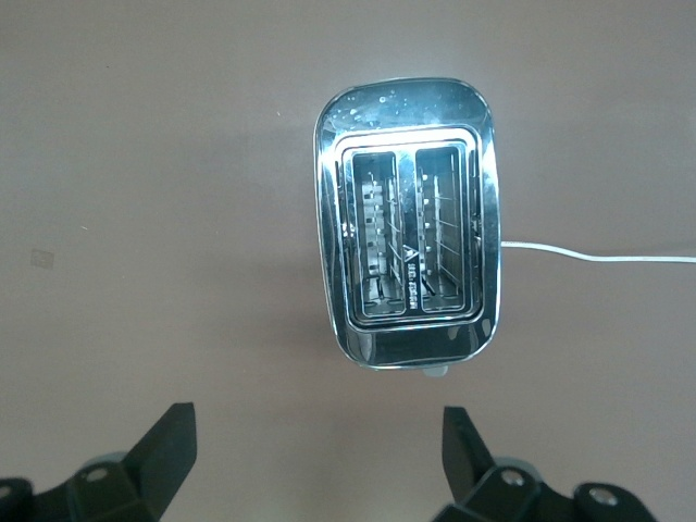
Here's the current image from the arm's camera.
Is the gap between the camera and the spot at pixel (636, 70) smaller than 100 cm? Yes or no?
yes
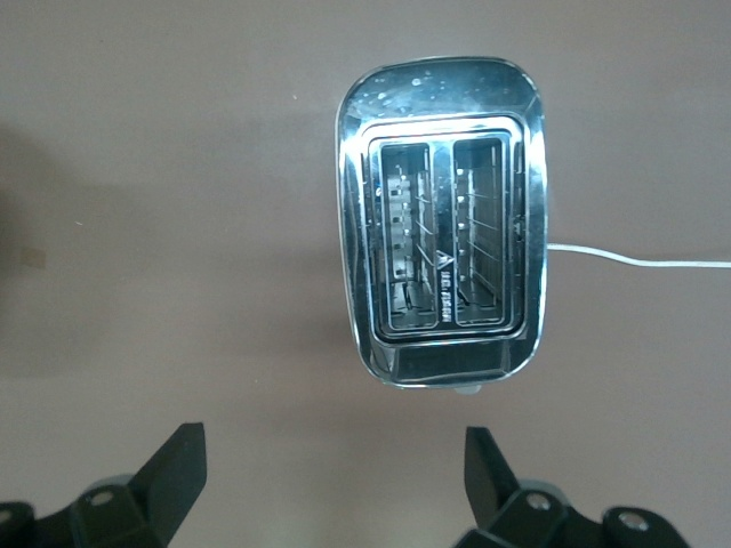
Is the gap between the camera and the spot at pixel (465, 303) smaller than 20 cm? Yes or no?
no
